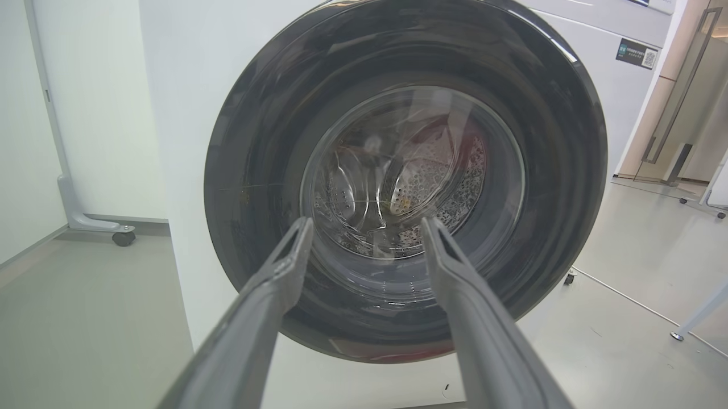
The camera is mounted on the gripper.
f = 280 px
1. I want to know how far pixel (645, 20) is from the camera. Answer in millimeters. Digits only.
289
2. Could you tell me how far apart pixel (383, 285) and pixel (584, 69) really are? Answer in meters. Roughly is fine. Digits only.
0.35
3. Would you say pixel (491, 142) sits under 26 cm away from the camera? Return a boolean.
false
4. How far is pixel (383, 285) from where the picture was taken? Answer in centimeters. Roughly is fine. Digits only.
42
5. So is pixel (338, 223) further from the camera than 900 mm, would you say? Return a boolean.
false
